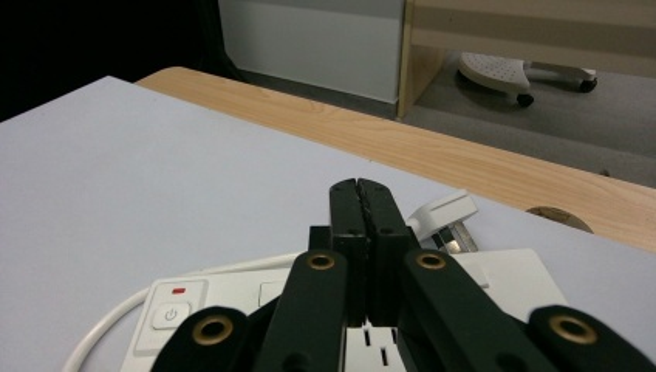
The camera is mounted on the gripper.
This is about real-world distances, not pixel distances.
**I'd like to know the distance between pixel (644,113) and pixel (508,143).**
Roughly 25.7 inches.

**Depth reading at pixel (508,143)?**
52.1 inches from the camera.

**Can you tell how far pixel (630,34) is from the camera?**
39.8 inches or so.

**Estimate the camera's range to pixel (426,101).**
It's roughly 63.0 inches from the lens.

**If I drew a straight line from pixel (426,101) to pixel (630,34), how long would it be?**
Close to 29.1 inches.

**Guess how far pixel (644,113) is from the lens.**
That's 55.9 inches.

